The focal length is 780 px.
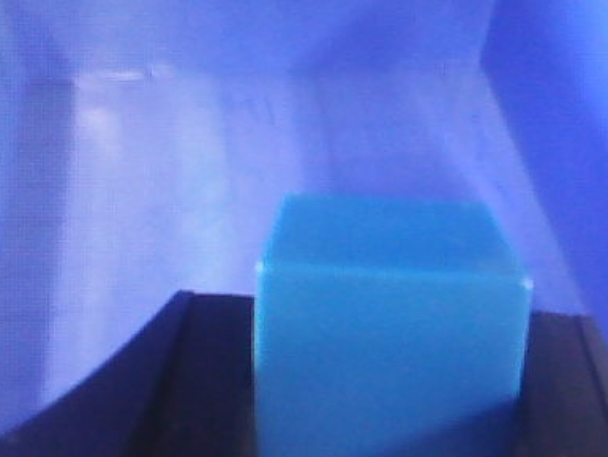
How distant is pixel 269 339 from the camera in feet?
0.311

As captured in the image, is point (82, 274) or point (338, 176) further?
point (338, 176)

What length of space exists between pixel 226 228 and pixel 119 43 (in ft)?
0.481

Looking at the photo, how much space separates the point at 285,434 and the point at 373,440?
0.037ft

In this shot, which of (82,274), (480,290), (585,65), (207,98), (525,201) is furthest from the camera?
(207,98)

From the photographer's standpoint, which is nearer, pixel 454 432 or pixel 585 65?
pixel 454 432

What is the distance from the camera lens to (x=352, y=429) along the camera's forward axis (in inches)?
3.96

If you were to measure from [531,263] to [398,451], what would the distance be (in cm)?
35.3

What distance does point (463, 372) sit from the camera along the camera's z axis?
95 mm

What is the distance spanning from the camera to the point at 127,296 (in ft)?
1.383

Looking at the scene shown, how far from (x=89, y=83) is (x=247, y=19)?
0.112 metres

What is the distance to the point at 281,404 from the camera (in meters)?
0.098

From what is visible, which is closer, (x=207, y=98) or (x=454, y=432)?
(x=454, y=432)

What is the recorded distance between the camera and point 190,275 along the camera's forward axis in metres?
0.430

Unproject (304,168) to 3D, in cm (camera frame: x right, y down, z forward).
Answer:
(0.0, -3.7, 48.3)

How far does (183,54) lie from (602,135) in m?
0.272

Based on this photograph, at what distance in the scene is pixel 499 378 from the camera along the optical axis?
3.74 inches

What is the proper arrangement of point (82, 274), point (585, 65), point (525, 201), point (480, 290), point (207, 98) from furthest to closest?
point (207, 98), point (525, 201), point (82, 274), point (585, 65), point (480, 290)

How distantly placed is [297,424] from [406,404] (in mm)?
14

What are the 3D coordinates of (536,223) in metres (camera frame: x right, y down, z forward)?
(0.136, -0.003, 0.449)

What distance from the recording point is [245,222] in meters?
0.454

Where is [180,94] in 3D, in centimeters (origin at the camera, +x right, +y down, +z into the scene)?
(-8.1, -8.8, 51.8)

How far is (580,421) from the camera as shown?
86mm
